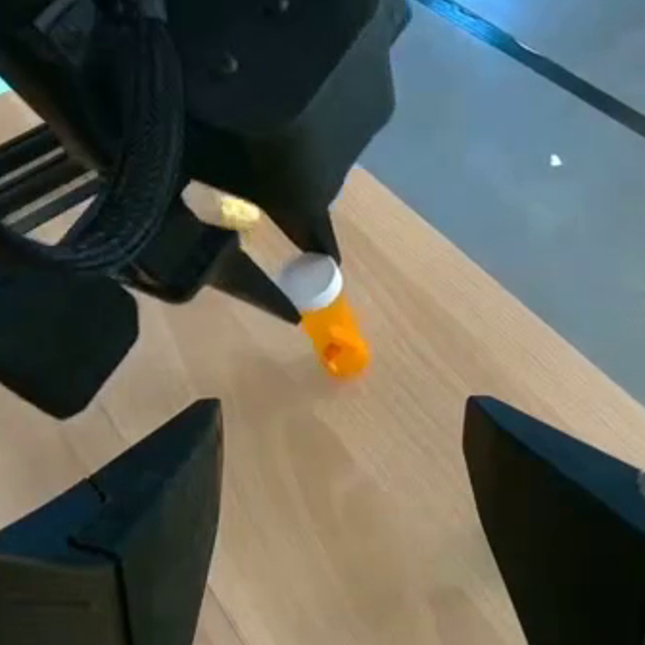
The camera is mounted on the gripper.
Query: Tell the distance of the fingers tips to the orange medicine bottle.
(A) 6.8 inches
(B) 3.3 inches
Result: (A) 6.8 inches
